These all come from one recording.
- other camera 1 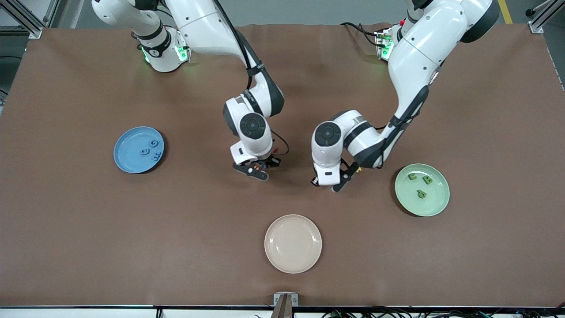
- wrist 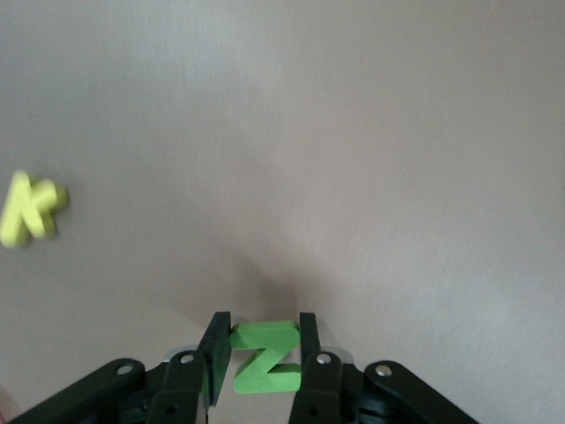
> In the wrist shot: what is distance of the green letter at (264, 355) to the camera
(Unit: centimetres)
15.0 cm.
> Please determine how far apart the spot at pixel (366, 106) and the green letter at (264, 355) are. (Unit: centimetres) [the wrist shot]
12.4 cm.
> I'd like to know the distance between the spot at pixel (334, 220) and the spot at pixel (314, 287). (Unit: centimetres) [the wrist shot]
3.4 cm.
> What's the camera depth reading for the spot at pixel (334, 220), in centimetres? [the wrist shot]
16.6 cm.
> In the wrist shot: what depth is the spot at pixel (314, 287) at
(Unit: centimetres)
16.8 cm.
